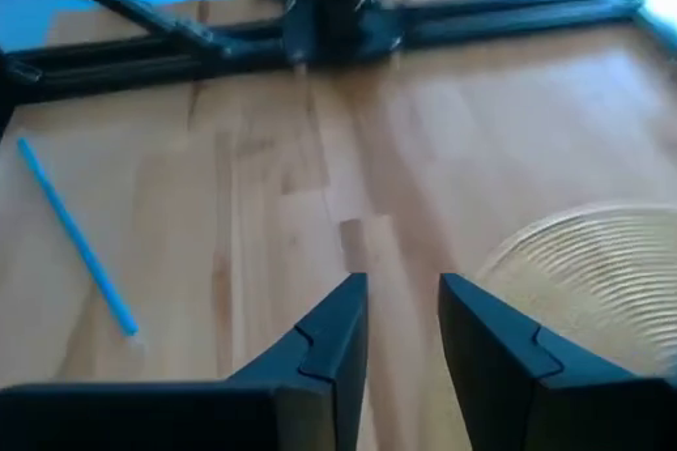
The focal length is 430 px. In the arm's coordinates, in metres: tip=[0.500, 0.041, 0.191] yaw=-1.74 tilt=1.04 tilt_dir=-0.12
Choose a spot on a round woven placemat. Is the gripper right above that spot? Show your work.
Round woven placemat: at (617, 273)
Spot straight below the gripper: (409, 445)
Gap right in the image ≈ 0.168 m
Gap up in the image ≈ 0.118 m
Image right, in the arm's axes = (cos(yaw), sin(yaw)) = (cos(-1.74), sin(-1.74)) = (-0.168, -0.986)
Image up, in the arm's axes = (-sin(yaw), cos(yaw)) = (0.986, -0.168)
Move = gap right × image right + gap up × image up = 0.168 × (-0.168, -0.986) + 0.118 × (0.986, -0.168) = (0.088, -0.185) m
Target = tip + move = (0.500, 0.041) + (0.088, -0.185) = (0.588, -0.144) m
Length of the move = √(0.088² + (-0.185)²) = 0.205 m
Lined up (within 0.02 m)? 0.205 ≥ 0.02, so no
